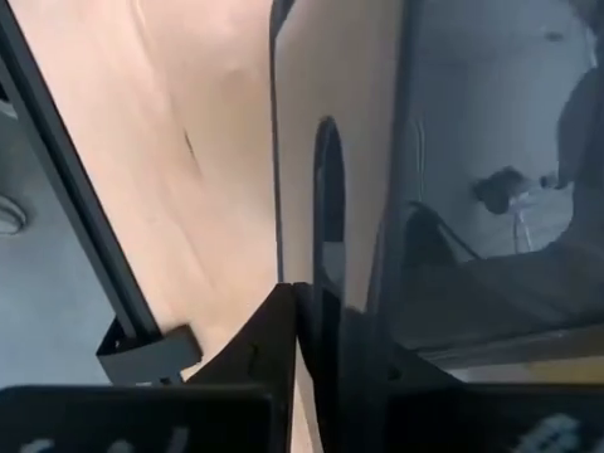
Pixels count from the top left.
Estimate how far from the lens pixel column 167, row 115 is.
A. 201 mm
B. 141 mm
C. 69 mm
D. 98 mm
A.
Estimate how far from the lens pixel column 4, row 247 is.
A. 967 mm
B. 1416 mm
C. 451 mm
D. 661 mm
A.
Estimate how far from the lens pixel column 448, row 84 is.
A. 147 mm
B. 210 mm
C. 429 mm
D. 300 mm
B.
